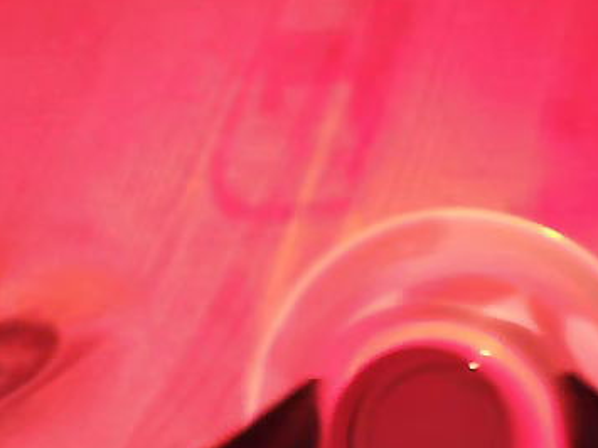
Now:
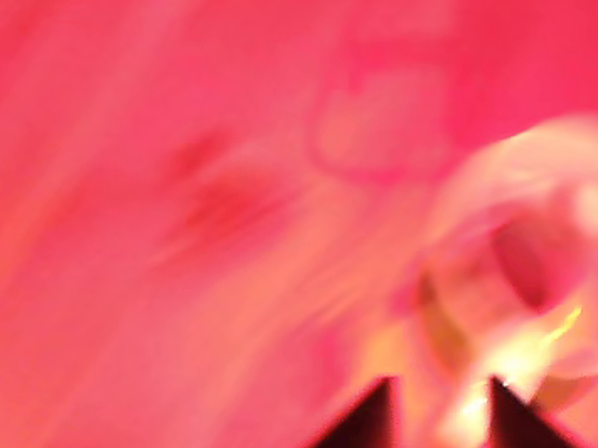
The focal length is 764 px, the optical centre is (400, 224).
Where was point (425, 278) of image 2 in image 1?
hidden
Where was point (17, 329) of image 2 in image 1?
out of view
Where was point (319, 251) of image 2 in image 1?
[134, 421]
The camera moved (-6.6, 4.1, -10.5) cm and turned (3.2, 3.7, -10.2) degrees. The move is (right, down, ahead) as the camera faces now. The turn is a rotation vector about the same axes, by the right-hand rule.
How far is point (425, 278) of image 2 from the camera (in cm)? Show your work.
Same point in image 1: hidden, so can't triangulate
Depth ≈ 31.7 cm
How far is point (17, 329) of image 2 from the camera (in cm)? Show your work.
Same point in image 1: out of view, so can't triangulate
Depth ≈ 29.5 cm
